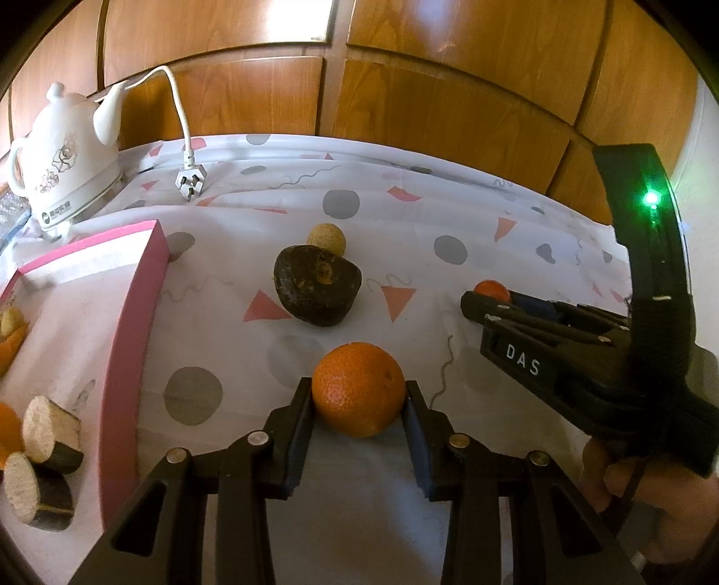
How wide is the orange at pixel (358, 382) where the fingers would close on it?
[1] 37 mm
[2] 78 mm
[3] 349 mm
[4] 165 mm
[1]
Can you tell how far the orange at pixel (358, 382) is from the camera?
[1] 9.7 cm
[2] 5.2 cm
[1]
